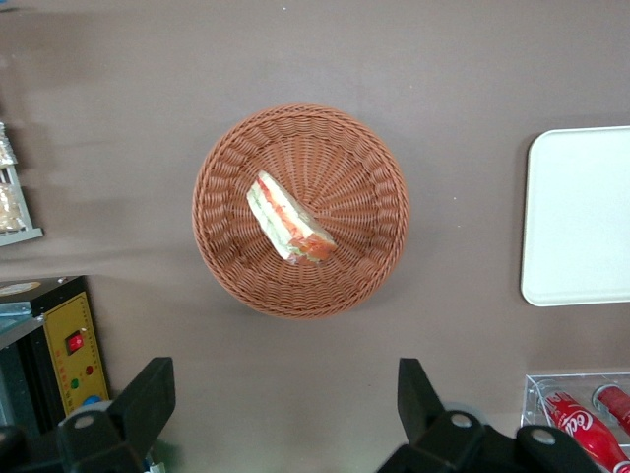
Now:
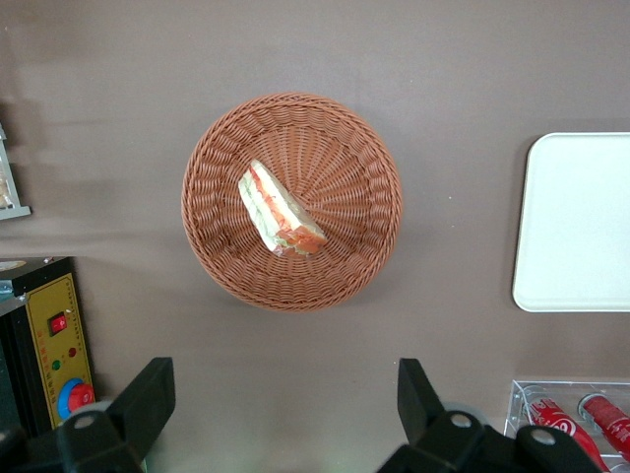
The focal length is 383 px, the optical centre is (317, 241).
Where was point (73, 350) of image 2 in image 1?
[90, 368]
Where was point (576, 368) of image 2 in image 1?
[588, 359]
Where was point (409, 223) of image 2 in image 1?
[416, 225]
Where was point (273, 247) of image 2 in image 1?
[286, 256]
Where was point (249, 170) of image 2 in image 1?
[257, 182]
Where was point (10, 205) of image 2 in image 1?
[23, 227]
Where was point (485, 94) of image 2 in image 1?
[484, 95]
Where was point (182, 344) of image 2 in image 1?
[197, 356]
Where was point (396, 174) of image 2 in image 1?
[401, 178]
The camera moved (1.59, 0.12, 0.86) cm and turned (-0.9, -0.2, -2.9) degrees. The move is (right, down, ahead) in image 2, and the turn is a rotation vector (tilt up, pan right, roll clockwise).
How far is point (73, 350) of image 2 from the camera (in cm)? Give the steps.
Same point in image 1: (90, 368)
Lens distortion: small
Corrected for the turn = (90, 368) rotated by (0.9, 0.2, 2.9) degrees = (87, 350)
Disparity in x = 87 - 73 = 14 px
Pixels from centre = 87 - 317 = -230 px
Depth = (focal length × move right - pixels from centre × move ahead) / disparity = (383 × 1.59 - (-230) × 0.86) / 14 = (608.97 - (-197.8)) / 14 = 806.77 / 14 = 57.6 cm
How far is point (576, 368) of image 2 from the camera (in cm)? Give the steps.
Same point in image 1: (588, 359)
Lens distortion: small
Corrected for the turn = (588, 359) rotated by (0.9, 0.2, 2.9) degrees = (582, 366)
Disparity in x = 582 - 576 = 6 px, too small to triangulate
Estimated depth ≈ 61.1 cm
